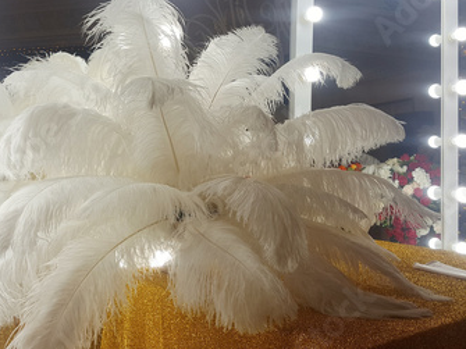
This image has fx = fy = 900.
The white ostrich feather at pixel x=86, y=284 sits 5.7 feet from the camera.
